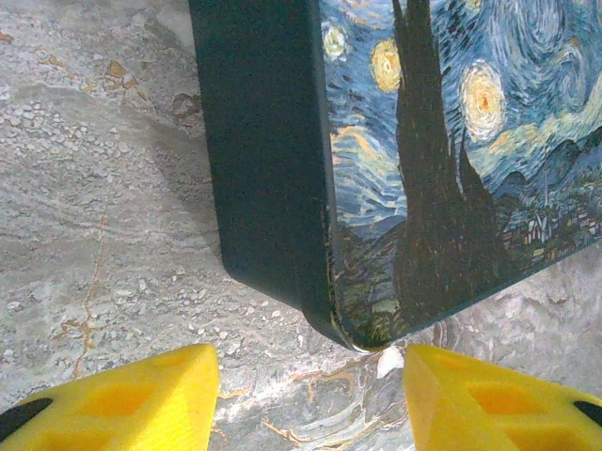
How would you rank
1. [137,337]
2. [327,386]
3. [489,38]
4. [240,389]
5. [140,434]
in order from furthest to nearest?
[327,386]
[240,389]
[137,337]
[489,38]
[140,434]

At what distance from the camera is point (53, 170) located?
11.3 cm

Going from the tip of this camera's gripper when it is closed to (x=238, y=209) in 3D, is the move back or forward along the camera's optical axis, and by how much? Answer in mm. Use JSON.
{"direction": "forward", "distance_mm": 28}

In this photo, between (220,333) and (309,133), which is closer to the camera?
(309,133)

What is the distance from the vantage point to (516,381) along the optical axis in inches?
2.75

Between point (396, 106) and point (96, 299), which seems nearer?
point (396, 106)

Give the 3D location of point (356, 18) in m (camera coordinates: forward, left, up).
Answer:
(0.079, -0.011, 0.045)

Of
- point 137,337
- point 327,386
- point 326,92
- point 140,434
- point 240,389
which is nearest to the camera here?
point 140,434

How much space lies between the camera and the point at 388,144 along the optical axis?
8.7 centimetres

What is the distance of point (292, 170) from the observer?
0.285ft

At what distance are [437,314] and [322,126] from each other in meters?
0.062

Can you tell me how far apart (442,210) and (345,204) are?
35 mm

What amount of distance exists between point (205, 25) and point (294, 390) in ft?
0.501

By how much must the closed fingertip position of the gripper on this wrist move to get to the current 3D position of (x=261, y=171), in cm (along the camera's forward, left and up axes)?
(0.8, 1.3, 5.0)

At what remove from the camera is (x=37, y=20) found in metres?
0.108

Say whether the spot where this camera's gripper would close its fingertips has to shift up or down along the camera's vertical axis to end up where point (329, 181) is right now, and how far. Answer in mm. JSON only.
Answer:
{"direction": "up", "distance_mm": 44}

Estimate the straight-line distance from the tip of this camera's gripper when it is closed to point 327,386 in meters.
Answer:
0.099

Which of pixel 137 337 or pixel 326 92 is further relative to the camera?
pixel 137 337

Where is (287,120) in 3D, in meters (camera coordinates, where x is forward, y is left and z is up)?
(0.085, 0.004, 0.024)

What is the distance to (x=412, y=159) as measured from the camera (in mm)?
92

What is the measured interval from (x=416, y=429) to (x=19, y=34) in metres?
0.151

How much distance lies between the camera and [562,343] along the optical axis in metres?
0.333

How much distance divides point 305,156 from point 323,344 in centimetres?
12.0

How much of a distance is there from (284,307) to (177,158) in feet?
0.253

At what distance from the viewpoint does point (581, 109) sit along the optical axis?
146 mm

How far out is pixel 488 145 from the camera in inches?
4.37

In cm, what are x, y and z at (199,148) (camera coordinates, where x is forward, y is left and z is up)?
(13.7, 3.9, 2.9)
